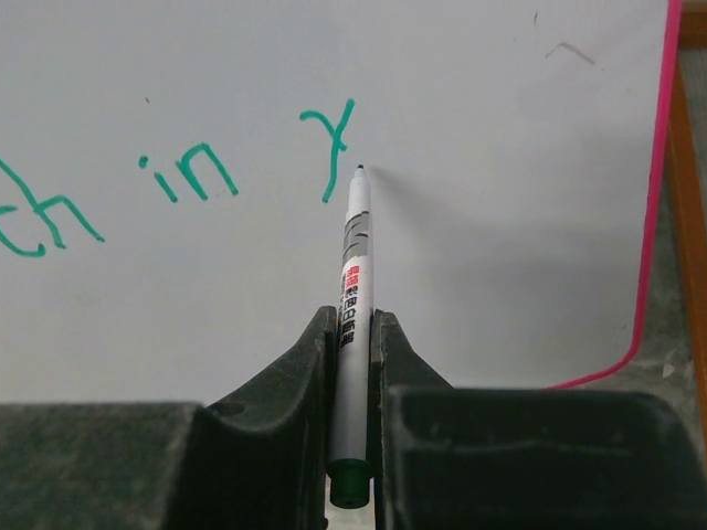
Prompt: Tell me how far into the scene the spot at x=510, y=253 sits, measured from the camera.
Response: Roughly 24.4 cm from the viewpoint.

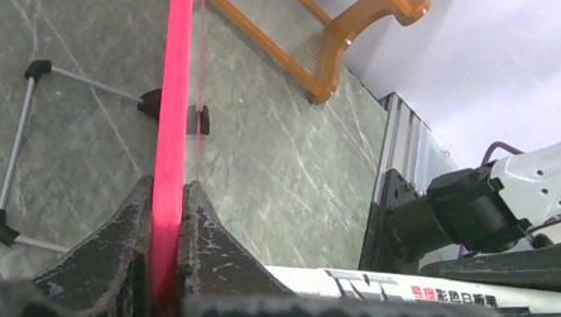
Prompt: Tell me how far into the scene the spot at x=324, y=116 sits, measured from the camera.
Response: Roughly 71.1 cm from the viewpoint.

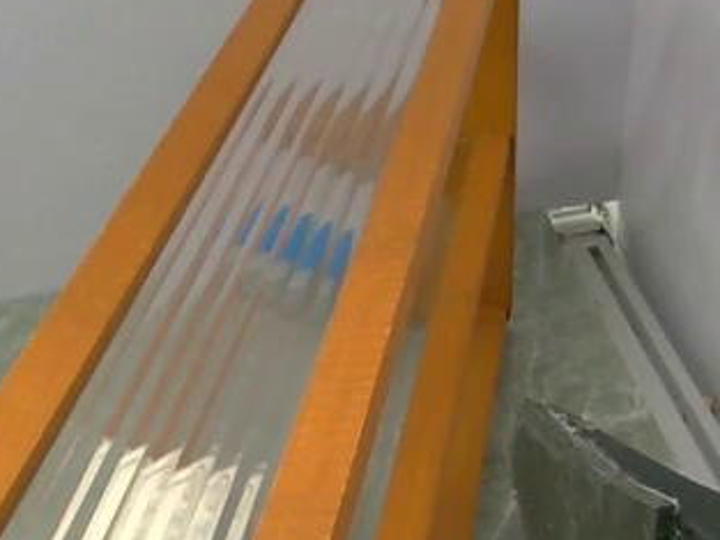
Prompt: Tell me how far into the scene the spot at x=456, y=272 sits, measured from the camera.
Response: Roughly 50.9 cm from the viewpoint.

